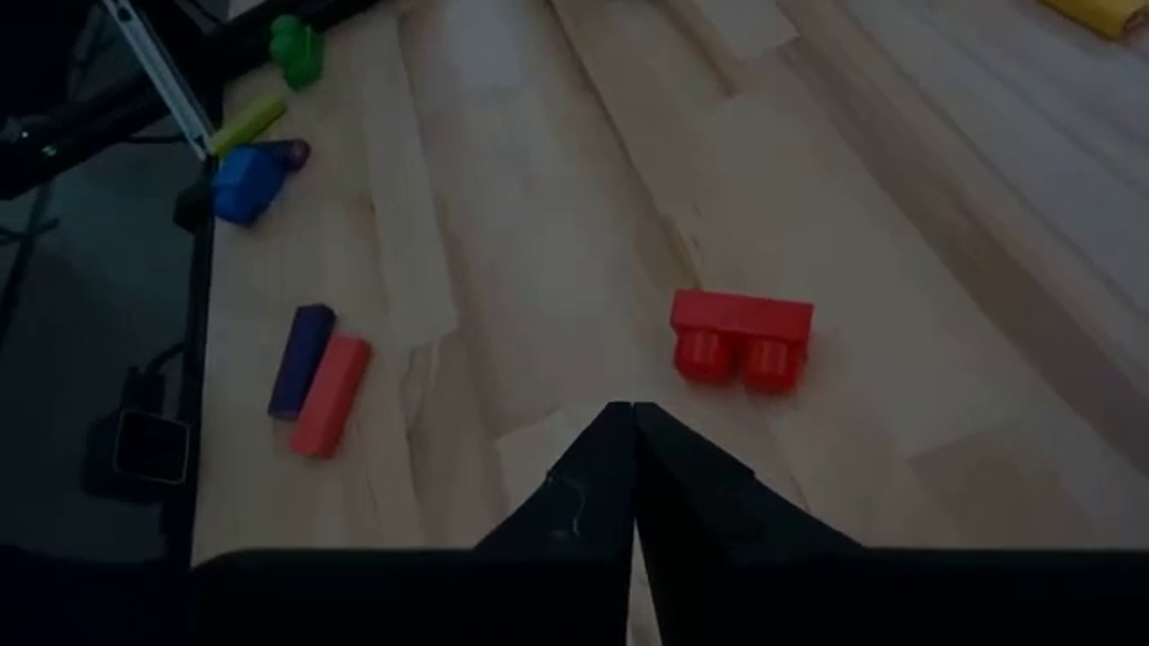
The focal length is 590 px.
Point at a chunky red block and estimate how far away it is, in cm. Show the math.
Location: (740, 331)
Opposite edges: (678, 334), (806, 349)
Apparent span = √((806 - 678)² + (349 - 334)²) = 129 px
Physical span ≈ 5.8 cm
Distance from the camera = focal length × physical span / apparent span = 590 × 5.8 / 129 = 26.5 cm
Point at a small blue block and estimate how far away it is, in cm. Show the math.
Location: (313, 323)
Opposite edges: (281, 419), (319, 305)
Apparent span = √((319 - 281)² + (419 - 305)²) = 120 px
Physical span ≈ 7.7 cm
Distance from the camera = focal length × physical span / apparent span = 590 × 7.7 / 120 = 37.9 cm
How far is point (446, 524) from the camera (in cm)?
30.4
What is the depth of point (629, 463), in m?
0.08
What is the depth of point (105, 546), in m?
0.36
